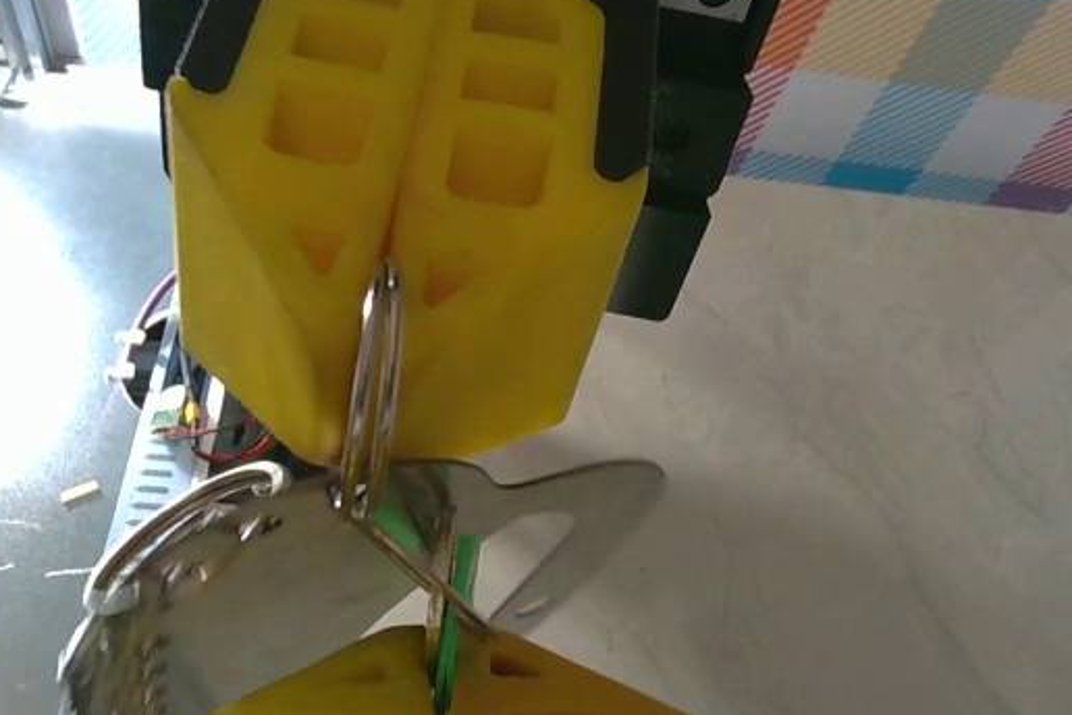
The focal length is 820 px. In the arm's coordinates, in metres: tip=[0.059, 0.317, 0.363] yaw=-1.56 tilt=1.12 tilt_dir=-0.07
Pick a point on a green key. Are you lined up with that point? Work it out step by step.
Green key: pixel (458, 614)
Going straight down, the gripper lands at: (443, 678)
Offset right in the picture ≈ 0.000 m
Offset up in the picture ≈ 0.003 m
Picture right, in the arm's axes = (cos(yaw), sin(yaw)) = (cos(-1.56), sin(-1.56)) = (0.011, -1.000)
Picture up, in the arm's axes = (-sin(yaw), cos(yaw)) = (1.000, 0.011)
Move = offset right * picture right + offset up * picture up = 0.000 * (0.011, -1.000) + 0.003 * (1.000, 0.011) = (0.003, 0.000) m
New position = tip + move = (0.059, 0.317) + (0.003, 0.000) = (0.062, 0.317) m
Length of the move = sqrt(0.003^2 + 0.000^2) = 0.003 m
Lined up (within 0.02 m)? 0.003 < 0.02, so yes
